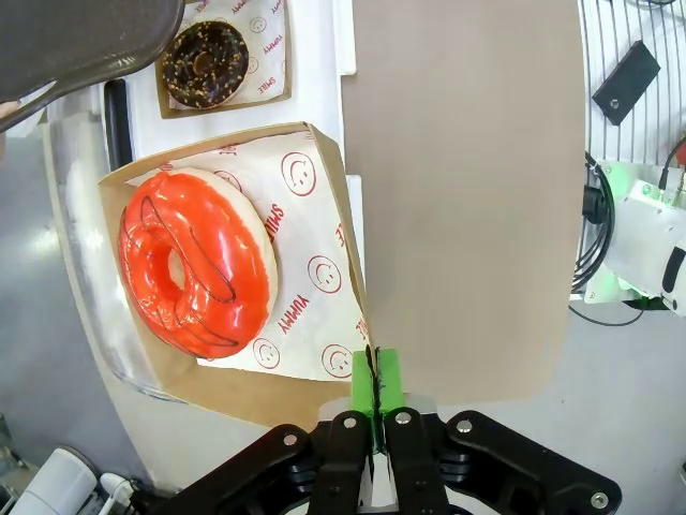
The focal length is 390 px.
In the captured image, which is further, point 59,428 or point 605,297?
point 59,428

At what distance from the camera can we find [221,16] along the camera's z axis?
1.087 ft

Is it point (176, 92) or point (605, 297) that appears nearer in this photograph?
point (176, 92)

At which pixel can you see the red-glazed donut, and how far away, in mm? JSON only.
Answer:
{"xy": [197, 264], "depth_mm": 154}

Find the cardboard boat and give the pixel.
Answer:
[248,391]

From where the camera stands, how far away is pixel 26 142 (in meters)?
1.313

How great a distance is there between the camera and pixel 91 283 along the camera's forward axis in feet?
0.914

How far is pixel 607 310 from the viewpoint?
0.617 m

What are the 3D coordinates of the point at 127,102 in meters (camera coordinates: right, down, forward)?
(-0.133, -0.099, 0.201)

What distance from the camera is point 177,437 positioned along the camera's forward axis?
1.810m

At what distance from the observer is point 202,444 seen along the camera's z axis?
1.810m

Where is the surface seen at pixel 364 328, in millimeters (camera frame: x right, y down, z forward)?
(10, 30, 174)

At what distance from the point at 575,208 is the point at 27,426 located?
11.304 feet

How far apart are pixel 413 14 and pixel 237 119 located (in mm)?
212

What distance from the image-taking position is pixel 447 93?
360mm

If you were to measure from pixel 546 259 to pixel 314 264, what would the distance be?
1.142 feet

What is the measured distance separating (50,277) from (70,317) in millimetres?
224

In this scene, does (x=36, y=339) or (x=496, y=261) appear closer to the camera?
(x=496, y=261)

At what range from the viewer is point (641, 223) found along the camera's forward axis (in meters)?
0.434
